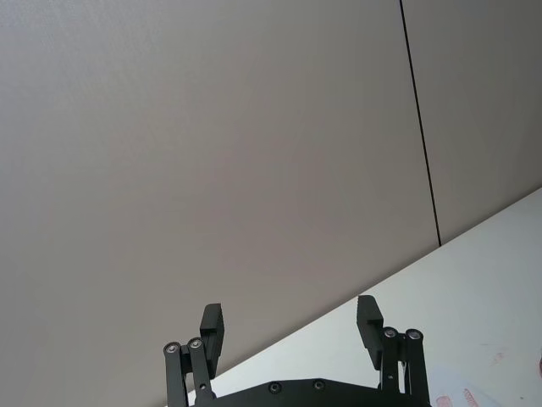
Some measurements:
Pixel 12,204 has a depth from the camera of twenty-nine centimetres.
The distance from the camera to pixel 59,308 comes out to thirty-two centimetres.
Straight-line distance, pixel 352,143 to pixel 59,308: thirty-eight centimetres.
As the crow flies, pixel 449,276 to pixel 429,298 is five centimetres.
The distance from the camera to pixel 352,143 comes out to forty-three centimetres.
